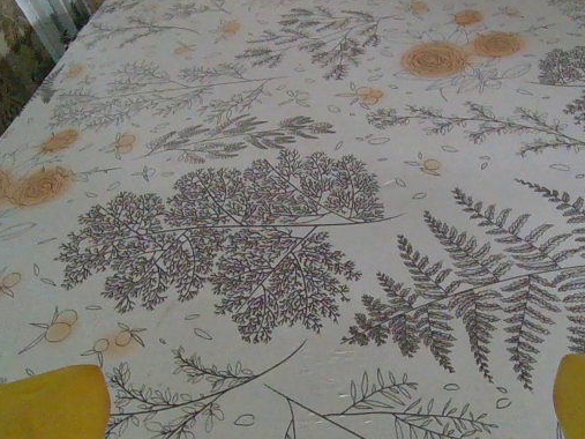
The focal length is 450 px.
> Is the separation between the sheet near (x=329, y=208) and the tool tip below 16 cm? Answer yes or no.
yes
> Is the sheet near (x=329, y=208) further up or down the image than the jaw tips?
up
